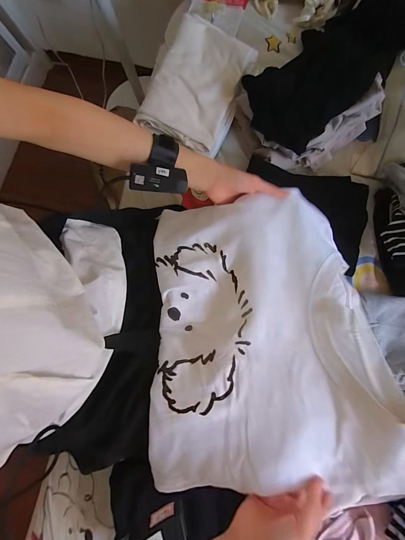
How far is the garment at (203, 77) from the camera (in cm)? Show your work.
Endpoints: (221, 29), (177, 140)
Actual size ≈ 22.6 cm
Apparent size = √((221 - 177)² + (140 - 29)²) = 119 px
Focal length ≈ 270 px
Distance from the camera = focal length × actual size / apparent size = 270 × 22.6 / 119 = 51.3 cm
